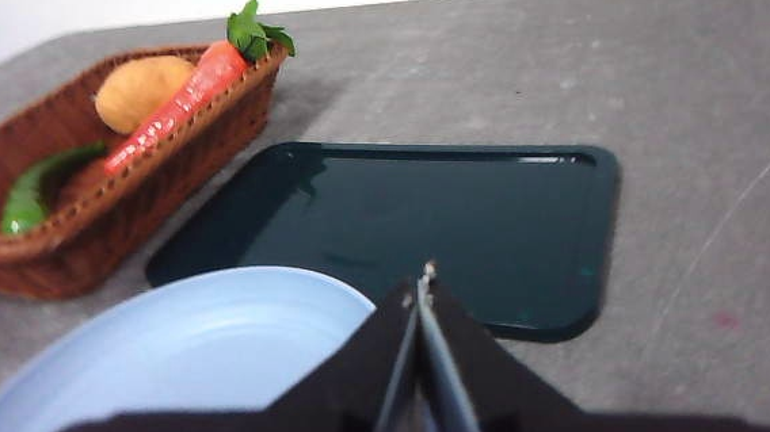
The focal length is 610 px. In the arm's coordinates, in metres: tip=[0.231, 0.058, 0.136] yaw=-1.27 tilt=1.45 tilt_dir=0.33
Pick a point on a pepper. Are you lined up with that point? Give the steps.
Pepper: pixel (35, 194)
Going straight down, the gripper lands: below the image
Error right in the image ~ -0.281 m
Error up in the image ~ 0.271 m
Image right, in the arm's axes = (cos(yaw), sin(yaw)) = (cos(-1.27), sin(-1.27)) = (0.296, -0.955)
Image up, in the arm's axes = (-sin(yaw), cos(yaw)) = (0.955, 0.296)
Move = error right * image right + error up * image up = -0.281 * (0.296, -0.955) + 0.271 * (0.955, 0.296) = (0.176, 0.349) m
Target = tip + move = (0.231, 0.058) + (0.176, 0.349) = (0.407, 0.407) m
Distance to move = sqrt(0.176**2 + 0.349**2) = 0.391 m
Lined up (within 0.02 m)? 0.391 >= 0.02, so no
